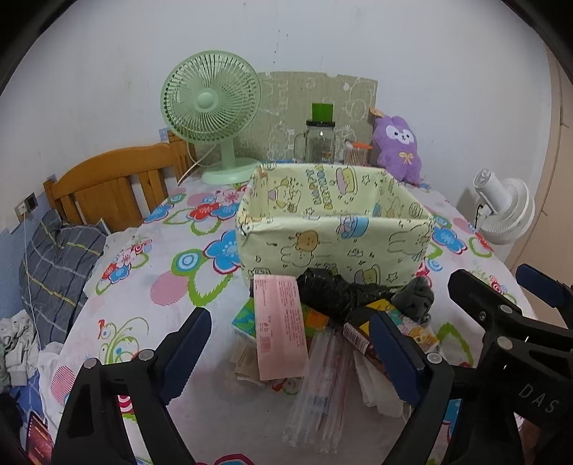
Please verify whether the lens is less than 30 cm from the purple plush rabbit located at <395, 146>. No.
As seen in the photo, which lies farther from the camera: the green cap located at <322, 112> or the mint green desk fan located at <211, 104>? The green cap.
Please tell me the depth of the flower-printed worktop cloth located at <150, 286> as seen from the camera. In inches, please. About 10.0 in.
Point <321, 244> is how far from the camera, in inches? About 7.7 in.
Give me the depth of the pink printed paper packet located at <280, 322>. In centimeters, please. About 17.4 cm.
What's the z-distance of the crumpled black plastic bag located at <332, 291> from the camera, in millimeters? About 195 mm.
